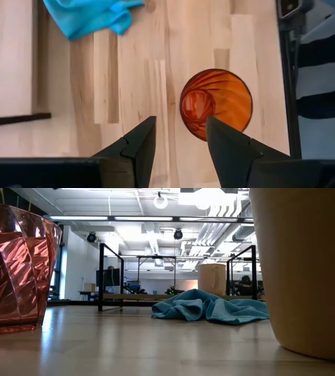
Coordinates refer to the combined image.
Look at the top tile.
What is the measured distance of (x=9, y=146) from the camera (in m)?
0.292

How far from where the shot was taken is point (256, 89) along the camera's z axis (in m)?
0.333

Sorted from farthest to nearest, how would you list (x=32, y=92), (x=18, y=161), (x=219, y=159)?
(x=32, y=92)
(x=219, y=159)
(x=18, y=161)

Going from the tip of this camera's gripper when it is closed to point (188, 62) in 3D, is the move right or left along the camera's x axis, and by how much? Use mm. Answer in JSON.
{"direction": "right", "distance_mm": 27}

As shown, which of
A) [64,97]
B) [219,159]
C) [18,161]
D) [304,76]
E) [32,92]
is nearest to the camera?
[18,161]

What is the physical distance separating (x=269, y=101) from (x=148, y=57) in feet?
0.826

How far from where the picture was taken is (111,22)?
0.313m

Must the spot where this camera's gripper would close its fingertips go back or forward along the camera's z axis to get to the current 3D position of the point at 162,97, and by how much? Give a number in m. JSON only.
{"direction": "forward", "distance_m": 0.209}

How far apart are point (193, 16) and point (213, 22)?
4.3 centimetres

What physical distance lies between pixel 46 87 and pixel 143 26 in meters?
0.211

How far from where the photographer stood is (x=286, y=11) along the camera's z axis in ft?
1.024

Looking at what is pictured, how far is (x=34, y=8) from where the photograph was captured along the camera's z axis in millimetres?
275

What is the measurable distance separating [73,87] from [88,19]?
127 mm

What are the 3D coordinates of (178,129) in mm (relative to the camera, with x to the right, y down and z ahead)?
(18, 64, 317)

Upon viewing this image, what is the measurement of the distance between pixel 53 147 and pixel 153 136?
0.296 metres

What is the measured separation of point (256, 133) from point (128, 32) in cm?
31.4

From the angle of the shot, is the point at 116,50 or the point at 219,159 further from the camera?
the point at 116,50

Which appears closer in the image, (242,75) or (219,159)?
(219,159)

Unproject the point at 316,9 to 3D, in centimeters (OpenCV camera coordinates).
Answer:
(27.1, -15.8, 30.8)

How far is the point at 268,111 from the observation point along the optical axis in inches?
13.07

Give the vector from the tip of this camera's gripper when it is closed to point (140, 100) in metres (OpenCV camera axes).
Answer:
(-0.061, -0.011, 0.206)

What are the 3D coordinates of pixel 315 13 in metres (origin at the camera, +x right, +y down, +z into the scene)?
(0.272, -0.152, 0.310)

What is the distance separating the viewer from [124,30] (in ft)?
1.046

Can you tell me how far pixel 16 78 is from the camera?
0.263 meters

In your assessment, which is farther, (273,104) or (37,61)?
(273,104)

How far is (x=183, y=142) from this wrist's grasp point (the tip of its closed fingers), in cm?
21.8

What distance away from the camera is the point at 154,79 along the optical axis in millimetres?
320
